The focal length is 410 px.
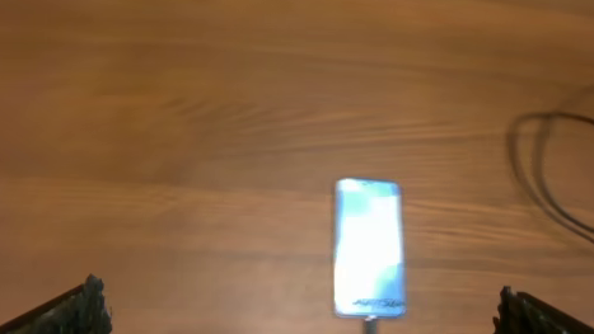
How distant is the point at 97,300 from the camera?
0.302 ft

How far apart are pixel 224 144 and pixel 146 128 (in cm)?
9.5

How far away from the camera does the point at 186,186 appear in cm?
48.0

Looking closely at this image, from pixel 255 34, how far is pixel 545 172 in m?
0.443

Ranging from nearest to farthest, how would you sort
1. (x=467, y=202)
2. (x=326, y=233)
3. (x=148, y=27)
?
(x=326, y=233)
(x=467, y=202)
(x=148, y=27)

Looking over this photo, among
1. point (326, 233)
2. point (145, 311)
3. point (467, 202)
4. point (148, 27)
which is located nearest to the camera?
point (145, 311)

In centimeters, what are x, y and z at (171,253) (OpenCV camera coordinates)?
(-13.5, 9.3, 44.7)

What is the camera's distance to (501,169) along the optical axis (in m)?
0.545

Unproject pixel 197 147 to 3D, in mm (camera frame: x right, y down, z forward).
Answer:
(-119, -23, 500)

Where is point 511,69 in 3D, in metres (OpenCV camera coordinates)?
(0.330, -0.151, 0.622)

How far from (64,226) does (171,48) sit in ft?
0.853

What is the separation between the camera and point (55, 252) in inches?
17.01

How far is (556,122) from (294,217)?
1.369 ft

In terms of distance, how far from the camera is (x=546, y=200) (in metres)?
0.535

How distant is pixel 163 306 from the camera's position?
1.392ft

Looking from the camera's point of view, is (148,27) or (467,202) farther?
(148,27)

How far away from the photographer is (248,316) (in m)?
0.430

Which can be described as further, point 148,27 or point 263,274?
point 148,27

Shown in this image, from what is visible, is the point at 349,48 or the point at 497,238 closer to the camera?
the point at 497,238

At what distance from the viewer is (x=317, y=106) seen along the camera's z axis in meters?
0.548

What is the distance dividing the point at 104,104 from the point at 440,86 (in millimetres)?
451

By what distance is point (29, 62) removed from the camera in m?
0.517

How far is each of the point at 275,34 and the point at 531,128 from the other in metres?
0.389
